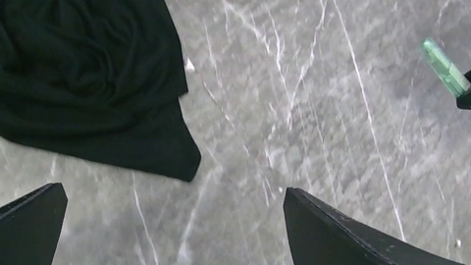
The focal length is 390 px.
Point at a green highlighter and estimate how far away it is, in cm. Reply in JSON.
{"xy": [448, 73], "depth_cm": 37.4}
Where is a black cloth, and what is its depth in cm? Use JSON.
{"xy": [47, 33], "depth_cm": 31.4}
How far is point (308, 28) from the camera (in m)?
0.45
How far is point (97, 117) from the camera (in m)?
0.33
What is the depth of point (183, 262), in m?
0.36
